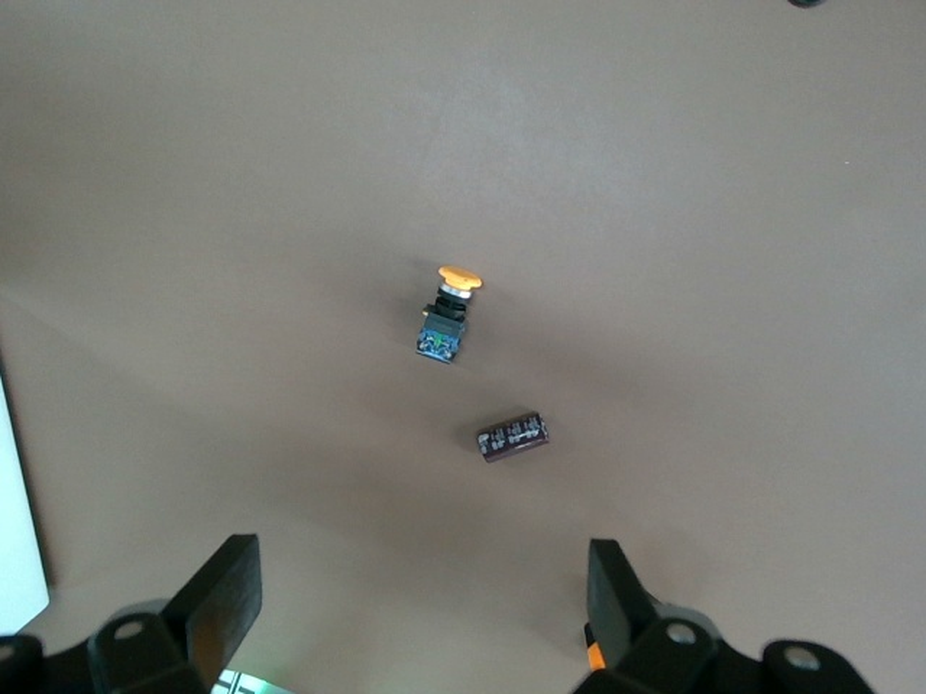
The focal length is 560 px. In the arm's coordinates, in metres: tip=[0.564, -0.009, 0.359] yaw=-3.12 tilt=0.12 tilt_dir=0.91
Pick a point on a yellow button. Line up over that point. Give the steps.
Yellow button: at (447, 314)
Going straight down, the gripper lands at: (479, 333)
Offset right in the image ≈ -0.027 m
Offset up in the image ≈ 0.022 m
Image right, in the arm's axes = (cos(yaw), sin(yaw)) = (cos(-3.12), sin(-3.12)) = (-1.000, -0.022)
Image up, in the arm's axes = (-sin(yaw), cos(yaw)) = (0.022, -1.000)
Move = offset right × image right + offset up × image up = -0.027 × (-1.000, -0.022) + 0.022 × (0.022, -1.000) = (0.027, -0.021) m
Goal = tip + move = (0.564, -0.009) + (0.027, -0.021) = (0.591, -0.030) m
Distance to move = √(0.027² + (-0.021)²) = 0.034 m
Lined up before the move (within 0.02 m)? 0.034 ≥ 0.02, so no
